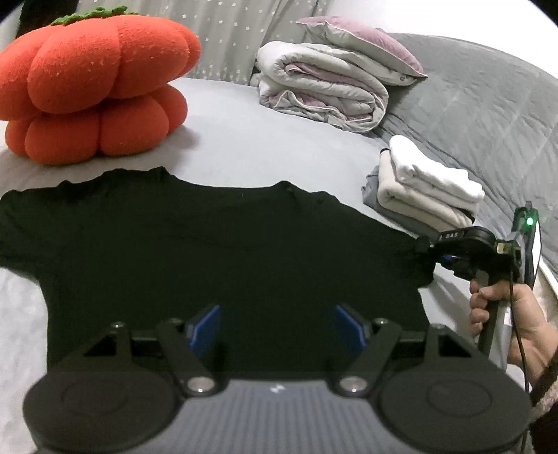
Input: How far does the rolled grey-and-lilac quilt @ <321, 87> lie from the point of view of this shot?
Options: 831 mm | 2916 mm | 1557 mm | 443 mm
Output: 831 mm
Input: Verify: the star-dotted grey curtain @ <227, 31> has smaller depth from the camera than the lilac pillow @ <362, 45>.
Options: No | Yes
Output: No
Input: How far away from the viewer does pixel <399, 319> sit?
Options: 396 mm | 249 mm
Output: 249 mm
Input: Determine whether the black cotton T-shirt @ <209, 251> is positioned at a distance of less than 100 mm from the camera.
Options: No | Yes
Output: No
Input: Need to know the nearer one: pixel <238, 335> or pixel <199, 82>.
Options: pixel <199, 82> | pixel <238, 335>
Output: pixel <238, 335>
